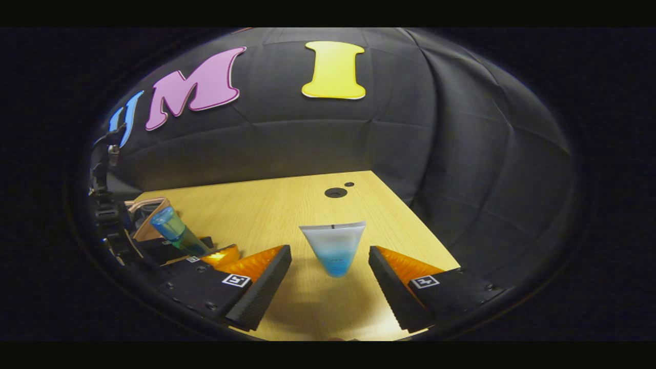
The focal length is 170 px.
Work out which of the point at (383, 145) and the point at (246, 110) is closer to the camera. That would be the point at (246, 110).
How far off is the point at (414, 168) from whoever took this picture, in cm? It's roughly 57 cm from the lens.
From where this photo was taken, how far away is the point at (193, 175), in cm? The point at (193, 175) sits about 39 cm away.
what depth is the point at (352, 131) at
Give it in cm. 43 cm from the camera.
